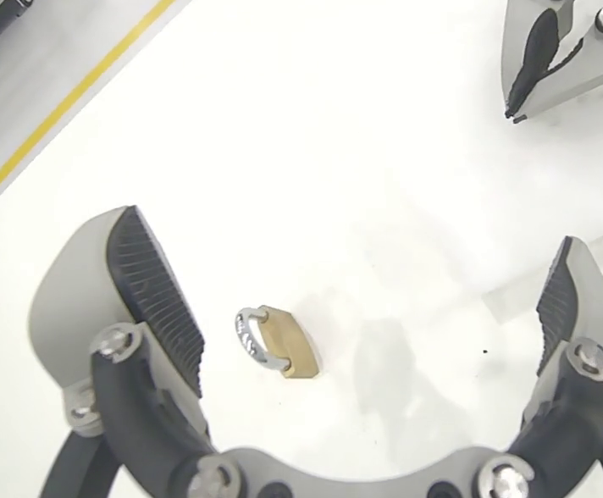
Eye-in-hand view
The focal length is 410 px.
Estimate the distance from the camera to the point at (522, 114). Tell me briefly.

156mm from the camera.

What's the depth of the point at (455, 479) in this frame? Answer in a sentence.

The point at (455, 479) sits about 62mm away.

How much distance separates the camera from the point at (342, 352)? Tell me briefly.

Estimated at 252mm.

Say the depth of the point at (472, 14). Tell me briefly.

276mm from the camera.

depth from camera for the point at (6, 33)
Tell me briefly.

Around 2647mm.

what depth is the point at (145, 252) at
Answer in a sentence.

It's 112mm away.

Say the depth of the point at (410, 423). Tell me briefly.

Close to 223mm.

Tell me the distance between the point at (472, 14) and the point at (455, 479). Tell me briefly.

About 320mm.

